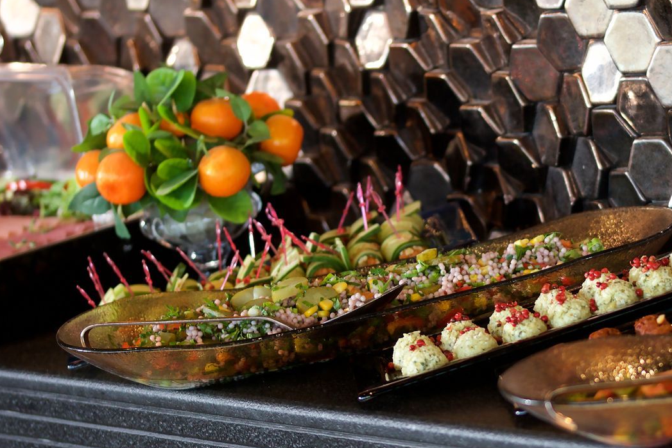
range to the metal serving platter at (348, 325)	134.0 cm.
